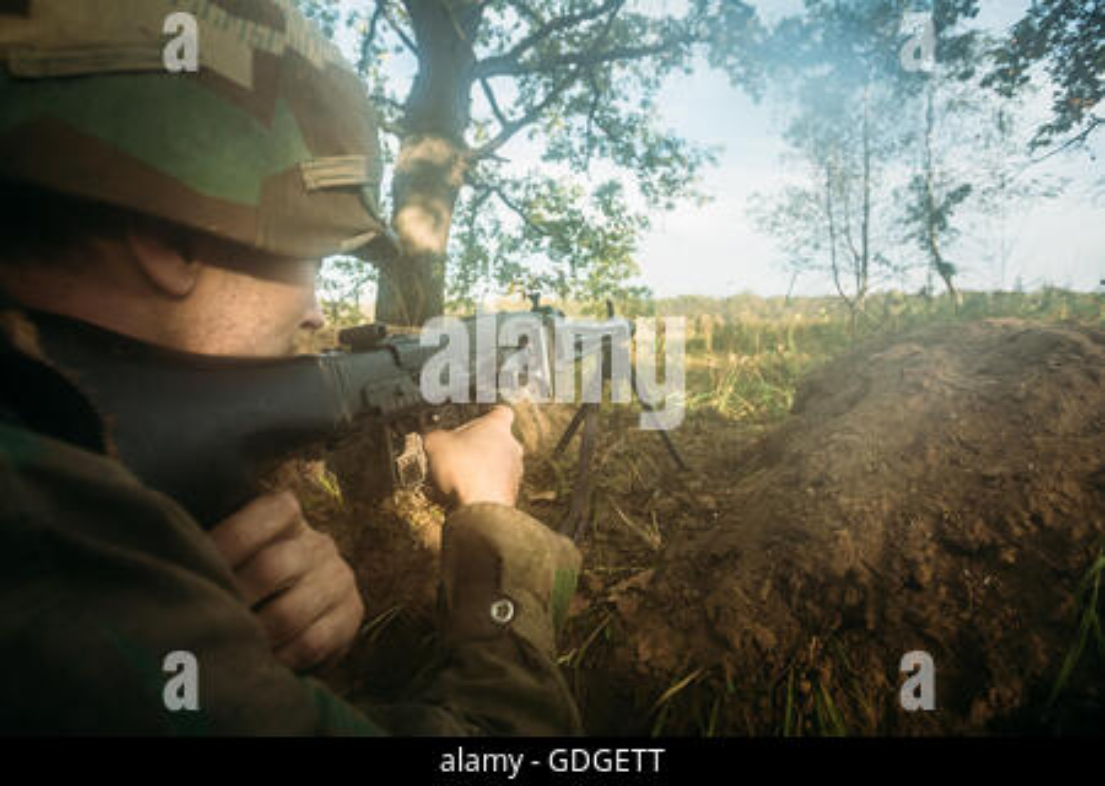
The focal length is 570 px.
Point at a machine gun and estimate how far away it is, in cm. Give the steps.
Pixel: (276, 406)
Endpoints: (99, 411), (674, 450)
Span in pixels = √((674 − 99)² + (450 − 411)²) = 576 px
Actual span ≈ 52.0 cm
Depth = focal length × actual span / span in pixels = 570 × 52.0 / 576 = 51.5 cm
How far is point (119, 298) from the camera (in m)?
0.46
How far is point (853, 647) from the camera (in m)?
0.57
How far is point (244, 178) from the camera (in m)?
0.52
